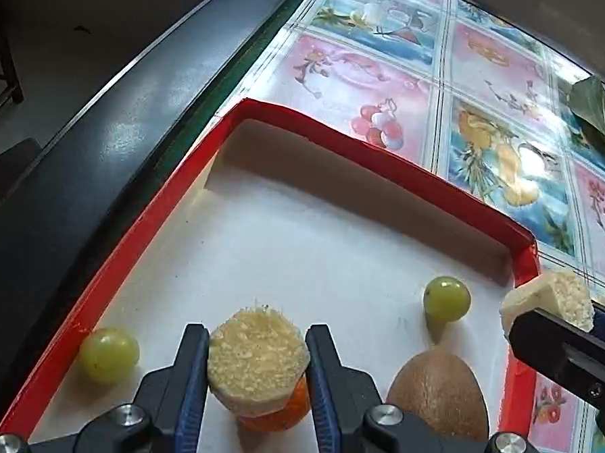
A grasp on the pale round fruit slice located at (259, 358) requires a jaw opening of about 2.9 cm.
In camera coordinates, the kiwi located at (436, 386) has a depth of 14.9 cm.
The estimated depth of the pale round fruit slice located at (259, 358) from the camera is 10.9 cm.
